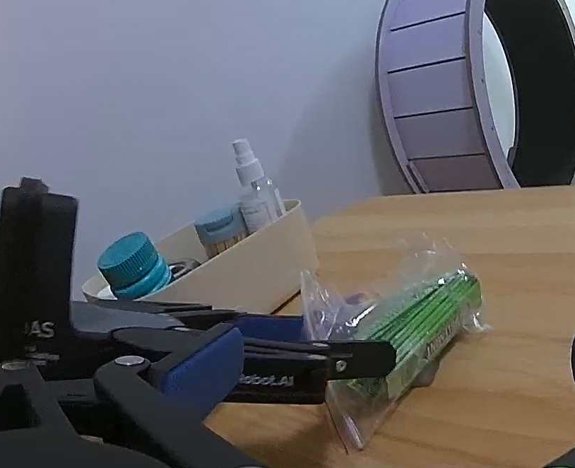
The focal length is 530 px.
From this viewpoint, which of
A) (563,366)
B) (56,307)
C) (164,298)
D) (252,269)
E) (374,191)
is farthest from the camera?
(374,191)

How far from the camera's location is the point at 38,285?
0.191m

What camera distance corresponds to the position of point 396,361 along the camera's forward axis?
25.6 cm

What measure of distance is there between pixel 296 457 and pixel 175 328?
0.093 metres

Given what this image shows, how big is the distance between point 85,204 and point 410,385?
814 mm

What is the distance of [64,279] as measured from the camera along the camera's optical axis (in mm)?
196

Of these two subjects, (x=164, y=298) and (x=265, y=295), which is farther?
(x=265, y=295)

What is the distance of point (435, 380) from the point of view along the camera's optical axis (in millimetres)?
285

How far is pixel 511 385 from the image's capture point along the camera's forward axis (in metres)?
0.255

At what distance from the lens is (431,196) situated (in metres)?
0.594

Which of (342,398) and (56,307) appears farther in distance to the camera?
(342,398)

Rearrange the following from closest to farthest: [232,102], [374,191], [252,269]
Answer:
1. [252,269]
2. [232,102]
3. [374,191]

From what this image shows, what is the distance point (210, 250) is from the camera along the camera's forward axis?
48.2cm

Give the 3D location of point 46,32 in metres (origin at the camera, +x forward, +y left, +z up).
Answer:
(0.870, 0.469, 0.358)

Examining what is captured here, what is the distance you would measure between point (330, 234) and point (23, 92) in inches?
25.65

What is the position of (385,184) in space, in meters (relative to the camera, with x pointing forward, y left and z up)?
(1.465, -0.273, 0.138)

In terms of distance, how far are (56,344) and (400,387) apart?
6.81 inches

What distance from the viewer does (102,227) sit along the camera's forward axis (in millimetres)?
975

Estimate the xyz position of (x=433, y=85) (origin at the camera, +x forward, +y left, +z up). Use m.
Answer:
(1.149, -0.328, 0.343)

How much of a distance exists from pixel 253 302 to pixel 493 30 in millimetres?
1673

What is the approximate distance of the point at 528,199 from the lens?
48.4 centimetres

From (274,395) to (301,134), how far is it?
1.099m

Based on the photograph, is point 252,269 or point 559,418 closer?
point 559,418
